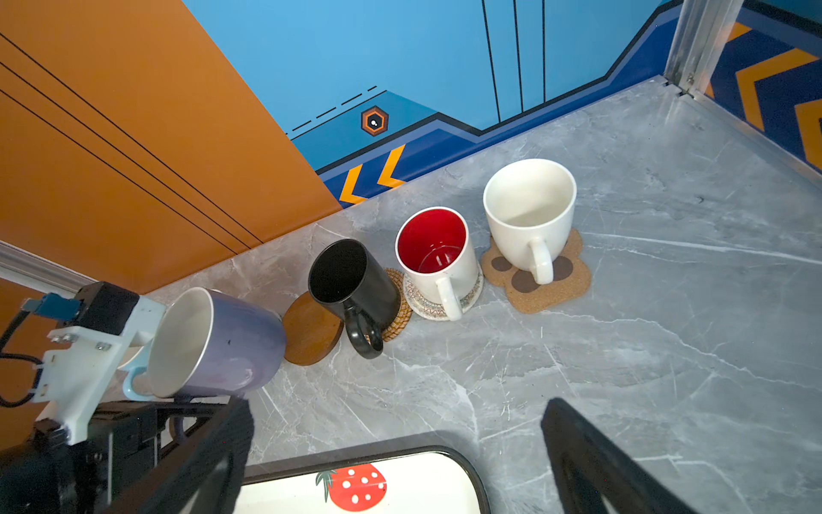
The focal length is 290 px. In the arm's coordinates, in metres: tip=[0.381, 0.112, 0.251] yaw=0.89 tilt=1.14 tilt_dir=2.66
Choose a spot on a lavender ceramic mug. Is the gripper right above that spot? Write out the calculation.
Lavender ceramic mug: at (231, 343)
Going straight down, the gripper lands at: (499, 452)
Error right in the picture ≈ -0.198 m
Error up in the picture ≈ 0.076 m
Picture right, in the arm's axes = (cos(yaw), sin(yaw)) = (cos(0.89), sin(0.89)) = (0.629, 0.777)
Picture up, in the arm's axes = (-sin(yaw), cos(yaw)) = (-0.777, 0.629)
Move = error right · picture right + error up · picture up = -0.198 · (0.629, 0.777) + 0.076 · (-0.777, 0.629) = (-0.184, -0.106) m
Goal = tip + move = (0.381, 0.112) + (-0.184, -0.106) = (0.197, 0.006) m
Distance to move = √((-0.184)² + (-0.106)²) = 0.212 m
Lined up (within 0.02 m)? 0.212 ≥ 0.02, so no
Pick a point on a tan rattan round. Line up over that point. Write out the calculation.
Tan rattan round: at (401, 321)
Going straight down, the gripper lands at: (499, 452)
Error right in the picture ≈ -0.096 m
Error up in the picture ≈ 0.137 m
Picture right, in the arm's axes = (cos(yaw), sin(yaw)) = (cos(0.89), sin(0.89)) = (0.629, 0.777)
Picture up, in the arm's axes = (-sin(yaw), cos(yaw)) = (-0.777, 0.629)
Move = error right · picture right + error up · picture up = -0.096 · (0.629, 0.777) + 0.137 · (-0.777, 0.629) = (-0.167, 0.012) m
Goal = tip + move = (0.381, 0.112) + (-0.167, 0.012) = (0.214, 0.124) m
Distance to move = √((-0.167)² + 0.012²) = 0.167 m
Lined up before moving (within 0.02 m)? 0.167 ≥ 0.02, so no
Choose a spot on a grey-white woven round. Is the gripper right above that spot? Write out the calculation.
Grey-white woven round: at (427, 306)
Going straight down, the gripper lands at: (499, 452)
Error right in the picture ≈ -0.059 m
Error up in the picture ≈ 0.147 m
Picture right, in the arm's axes = (cos(yaw), sin(yaw)) = (cos(0.89), sin(0.89)) = (0.629, 0.777)
Picture up, in the arm's axes = (-sin(yaw), cos(yaw)) = (-0.777, 0.629)
Move = error right · picture right + error up · picture up = -0.059 · (0.629, 0.777) + 0.147 · (-0.777, 0.629) = (-0.151, 0.047) m
Goal = tip + move = (0.381, 0.112) + (-0.151, 0.047) = (0.230, 0.159) m
Distance to move = √((-0.151)² + 0.047²) = 0.158 m
Lined up (within 0.02 m)? 0.158 ≥ 0.02, so no
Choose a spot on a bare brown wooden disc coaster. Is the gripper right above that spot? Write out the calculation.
Bare brown wooden disc coaster: at (309, 331)
Going straight down, the gripper lands at: (499, 452)
Error right in the picture ≈ -0.237 m
Error up in the picture ≈ 0.145 m
Picture right, in the arm's axes = (cos(yaw), sin(yaw)) = (cos(0.89), sin(0.89)) = (0.629, 0.777)
Picture up, in the arm's axes = (-sin(yaw), cos(yaw)) = (-0.777, 0.629)
Move = error right · picture right + error up · picture up = -0.237 · (0.629, 0.777) + 0.145 · (-0.777, 0.629) = (-0.262, -0.093) m
Goal = tip + move = (0.381, 0.112) + (-0.262, -0.093) = (0.119, 0.019) m
Distance to move = √((-0.262)² + (-0.093)²) = 0.278 m
Lined up (within 0.02 m)? 0.278 ≥ 0.02, so no
